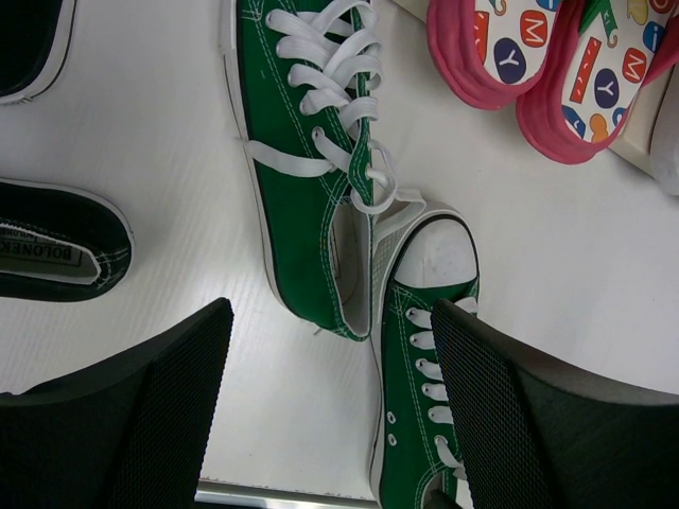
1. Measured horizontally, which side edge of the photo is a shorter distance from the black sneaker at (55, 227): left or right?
left
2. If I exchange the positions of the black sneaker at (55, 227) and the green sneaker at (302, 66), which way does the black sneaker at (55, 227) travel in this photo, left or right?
right
